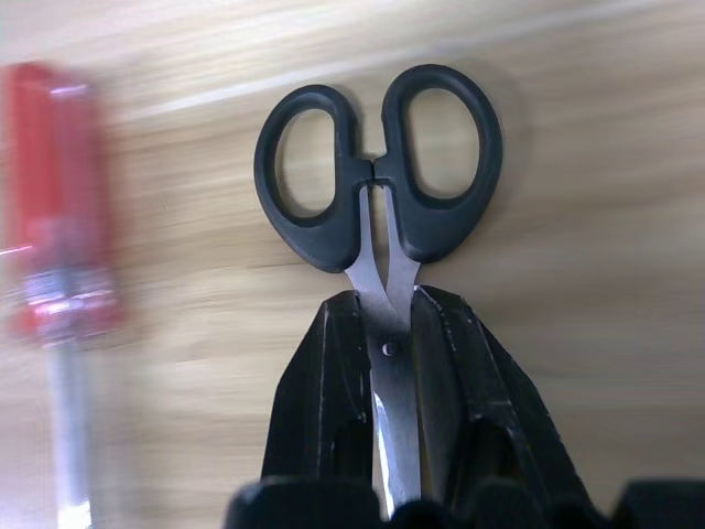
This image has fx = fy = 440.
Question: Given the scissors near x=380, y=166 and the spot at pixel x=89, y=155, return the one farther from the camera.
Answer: the spot at pixel x=89, y=155

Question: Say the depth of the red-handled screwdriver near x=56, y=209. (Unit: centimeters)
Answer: 12.3 centimeters

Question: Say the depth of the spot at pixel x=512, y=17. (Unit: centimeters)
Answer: 11.0 centimeters

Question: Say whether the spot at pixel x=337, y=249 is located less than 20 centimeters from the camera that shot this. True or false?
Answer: true

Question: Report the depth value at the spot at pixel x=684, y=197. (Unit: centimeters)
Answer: 9.8 centimeters

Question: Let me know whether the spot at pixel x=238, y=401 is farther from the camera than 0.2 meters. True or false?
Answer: false

